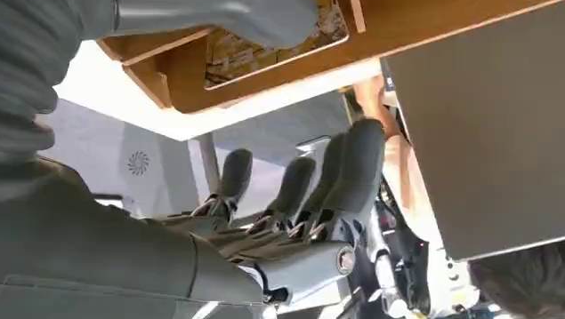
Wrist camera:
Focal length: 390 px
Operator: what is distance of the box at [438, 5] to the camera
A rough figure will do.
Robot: 17 cm
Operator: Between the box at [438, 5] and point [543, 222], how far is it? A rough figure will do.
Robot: 17 cm
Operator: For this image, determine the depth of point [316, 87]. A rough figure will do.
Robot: 54 cm
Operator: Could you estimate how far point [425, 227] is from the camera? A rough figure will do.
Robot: 89 cm
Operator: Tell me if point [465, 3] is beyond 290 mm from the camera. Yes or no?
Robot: no
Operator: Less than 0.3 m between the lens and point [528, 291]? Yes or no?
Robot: no
